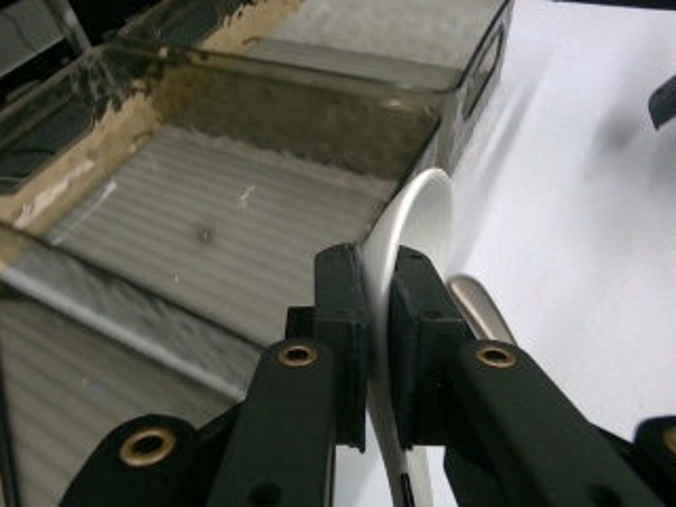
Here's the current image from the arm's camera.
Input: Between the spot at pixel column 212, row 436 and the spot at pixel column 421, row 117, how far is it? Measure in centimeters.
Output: 23.0 cm
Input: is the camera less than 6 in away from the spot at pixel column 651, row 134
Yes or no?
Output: no
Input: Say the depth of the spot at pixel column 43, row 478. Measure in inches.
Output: 8.4 in
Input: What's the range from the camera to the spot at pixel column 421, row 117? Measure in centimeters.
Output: 25.8 cm
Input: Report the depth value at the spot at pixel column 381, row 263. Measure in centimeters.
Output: 9.7 cm
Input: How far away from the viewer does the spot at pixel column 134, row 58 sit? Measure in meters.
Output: 0.326 m
